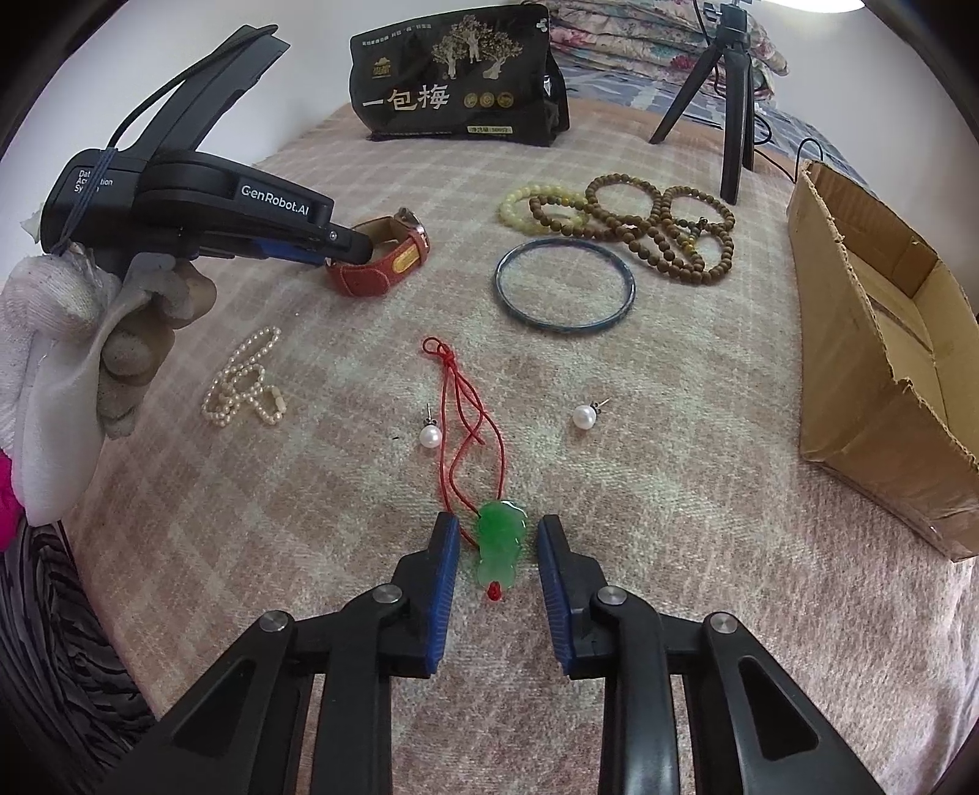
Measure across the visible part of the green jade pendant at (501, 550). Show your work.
Actual span ≈ 1.4 cm
Opposite edges: (479, 550), (521, 550)
Apparent span = 521 − 479 = 42 px
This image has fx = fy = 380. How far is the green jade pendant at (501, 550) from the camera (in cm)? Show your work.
Depth = focal length × actual span / apparent span = 380 × 1.4 / 42 = 12.7 cm
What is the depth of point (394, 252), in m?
0.174
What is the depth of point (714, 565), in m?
0.107
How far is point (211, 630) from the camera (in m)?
0.109
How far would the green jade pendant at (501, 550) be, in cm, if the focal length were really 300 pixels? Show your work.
Depth = focal length × actual span / apparent span = 300 × 1.4 / 42 = 10.0 cm
